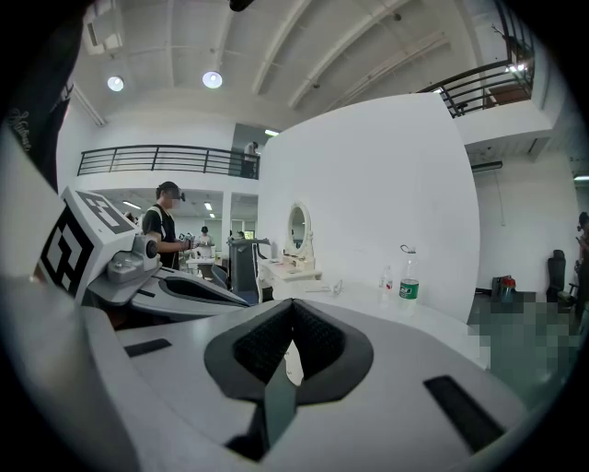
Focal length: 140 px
How much distance separates the camera from the spot at (399, 304) (metres)? Just the number.
=> 0.52
How much distance separates the camera from the spot at (272, 125) (metres)? Just the number.
=> 3.64
How much distance separates the camera from the spot at (285, 134) (metres)? Just the number.
=> 2.19
How much distance separates the camera from the spot at (267, 241) (metres)? Just the number.
=> 2.28
How much distance separates the camera from the spot at (300, 209) (metres)? Just the number.
=> 1.72
How much distance separates the camera from the spot at (350, 235) (metres)? Just the number.
=> 1.09
